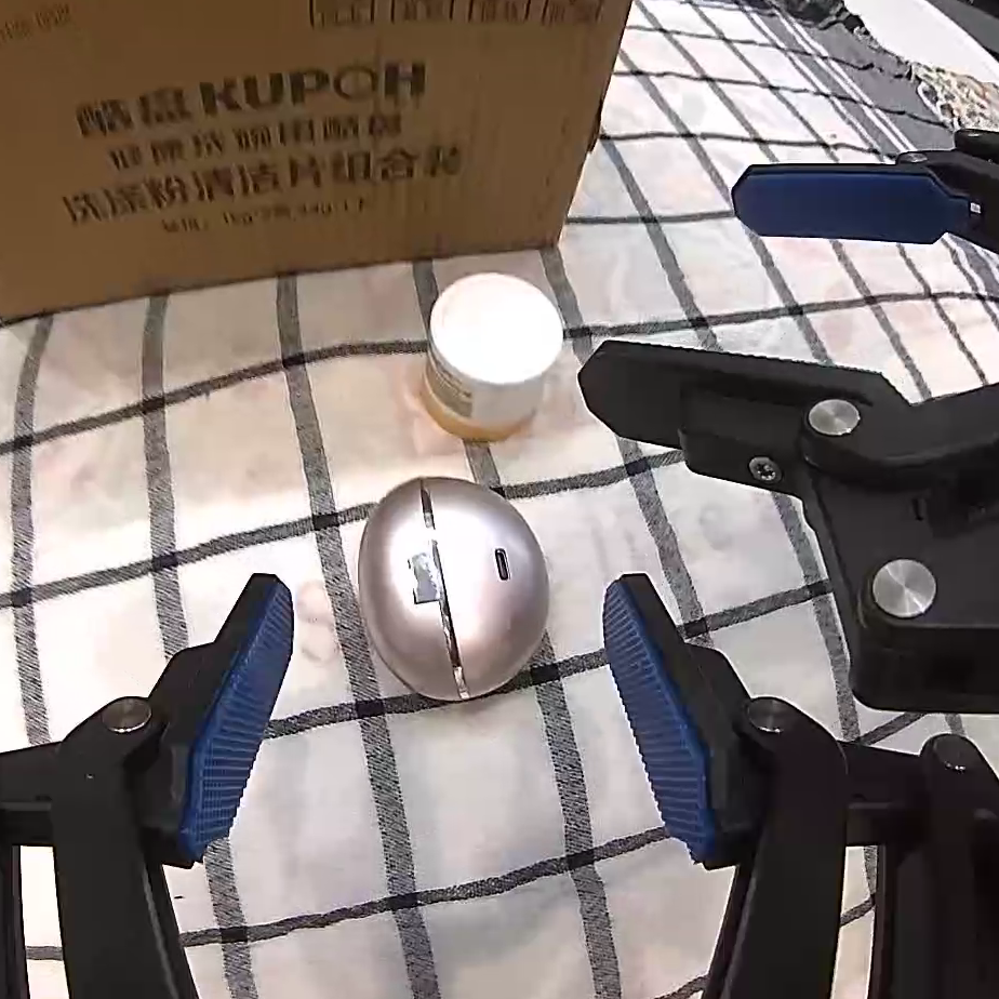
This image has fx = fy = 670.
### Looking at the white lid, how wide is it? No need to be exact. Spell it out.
Thirty-nine millimetres.

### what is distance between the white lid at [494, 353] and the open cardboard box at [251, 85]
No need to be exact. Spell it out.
One hundred four millimetres.

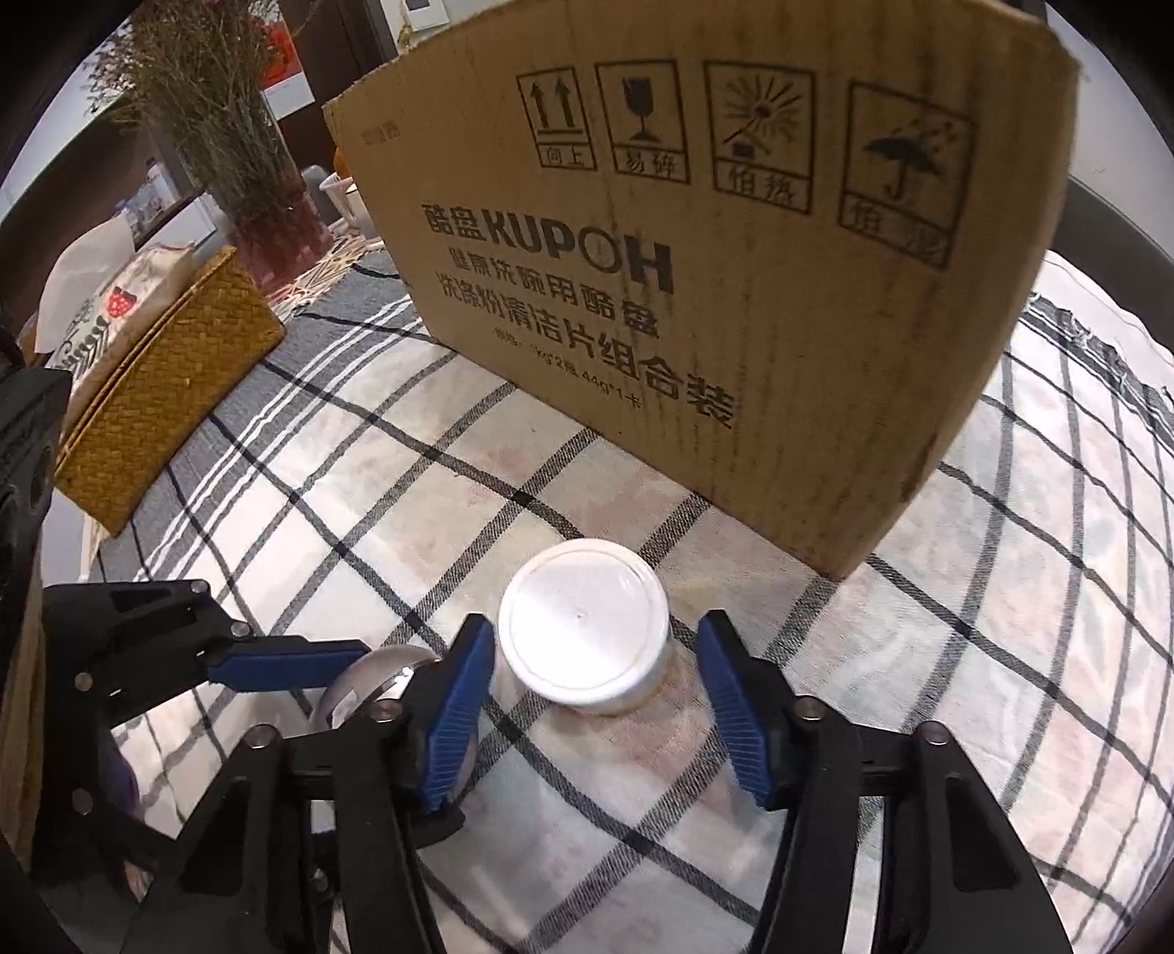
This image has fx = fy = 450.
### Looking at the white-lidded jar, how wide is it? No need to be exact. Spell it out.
Forty-one millimetres.

